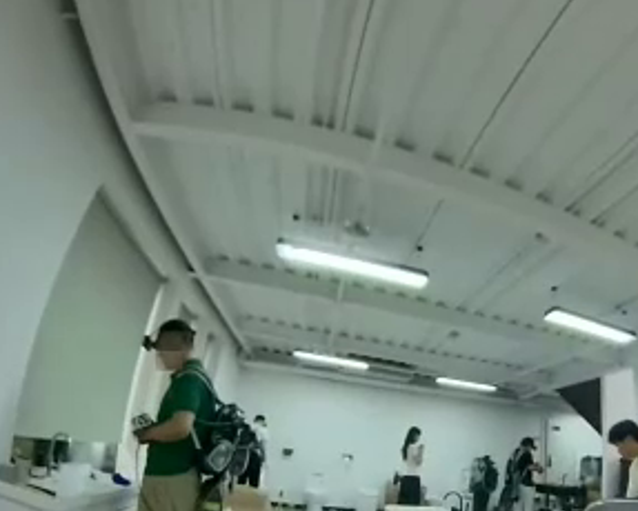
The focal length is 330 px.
Give me the depth of the spot at pixel column 634, row 265. In m, please. Leave out the unit. Answer: 1.81
From the camera, how far is the spot at pixel column 390, row 203 (m)? Leave out the unit. Answer: 2.45
Next: the spot at pixel column 516, row 354 or the spot at pixel column 330, row 367, which is closer to the camera? Answer: spot at pixel column 516, row 354
which one is more distant the spot at pixel column 432, row 378 or the spot at pixel column 445, row 329 Answer: spot at pixel column 432, row 378
